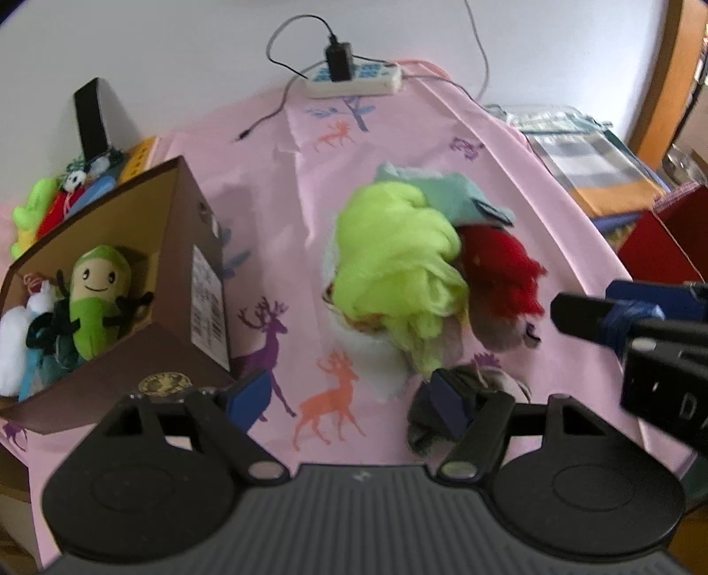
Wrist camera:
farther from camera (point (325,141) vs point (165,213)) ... point (325,141)
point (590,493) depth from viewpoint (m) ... 0.045
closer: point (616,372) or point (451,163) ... point (616,372)
